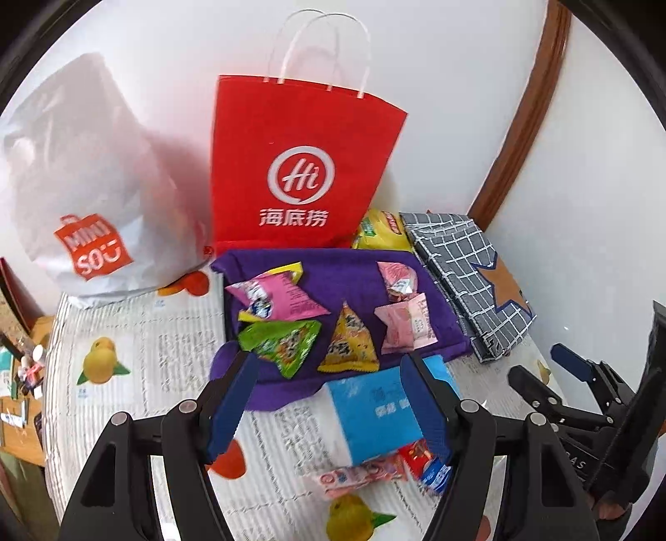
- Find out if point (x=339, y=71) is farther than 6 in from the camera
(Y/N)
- Y.
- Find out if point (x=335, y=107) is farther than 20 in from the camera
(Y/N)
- N.
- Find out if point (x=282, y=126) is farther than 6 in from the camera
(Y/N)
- Y.
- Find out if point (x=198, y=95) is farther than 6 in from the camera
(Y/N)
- Y.
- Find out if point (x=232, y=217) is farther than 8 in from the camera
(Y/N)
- Y.
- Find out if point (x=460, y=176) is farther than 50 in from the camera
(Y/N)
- N.
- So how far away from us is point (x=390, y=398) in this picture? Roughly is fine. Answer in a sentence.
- The distance between the camera and point (x=390, y=398) comes out to 9 in.
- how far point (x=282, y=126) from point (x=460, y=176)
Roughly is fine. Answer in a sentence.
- A string stretched from point (x=282, y=126) to point (x=460, y=176) would measure 20 in.
